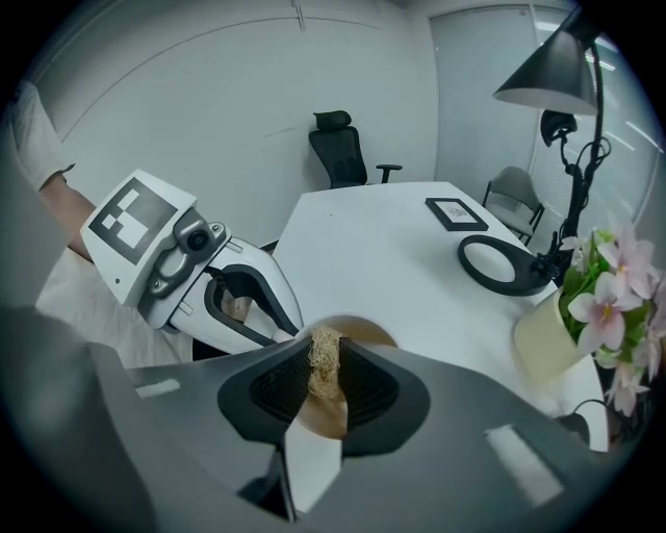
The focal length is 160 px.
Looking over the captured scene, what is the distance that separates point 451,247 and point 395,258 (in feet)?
0.40

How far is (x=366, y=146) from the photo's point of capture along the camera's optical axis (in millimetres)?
1363

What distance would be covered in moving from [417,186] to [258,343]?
2.082 feet

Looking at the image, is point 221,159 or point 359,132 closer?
point 221,159

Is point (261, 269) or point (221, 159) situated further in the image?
point (221, 159)

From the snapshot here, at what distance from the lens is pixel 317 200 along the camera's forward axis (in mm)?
521

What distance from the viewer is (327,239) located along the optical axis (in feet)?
1.12

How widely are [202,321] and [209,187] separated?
1649 millimetres

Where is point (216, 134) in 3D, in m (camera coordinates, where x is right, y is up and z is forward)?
(-0.947, 1.058, 0.924)

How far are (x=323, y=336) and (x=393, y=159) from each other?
197.7 centimetres

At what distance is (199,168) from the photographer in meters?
1.03

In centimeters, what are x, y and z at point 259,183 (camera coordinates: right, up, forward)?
(-65.0, 71.4, 129.0)

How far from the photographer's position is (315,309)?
22.3 centimetres

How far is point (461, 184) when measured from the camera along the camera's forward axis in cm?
141.9

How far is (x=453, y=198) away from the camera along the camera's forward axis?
0.41m

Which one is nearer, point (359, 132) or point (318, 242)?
point (318, 242)

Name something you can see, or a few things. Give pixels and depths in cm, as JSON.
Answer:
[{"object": "scrubber", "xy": [325, 358], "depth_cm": 9.8}]

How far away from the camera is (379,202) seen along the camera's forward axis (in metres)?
0.44
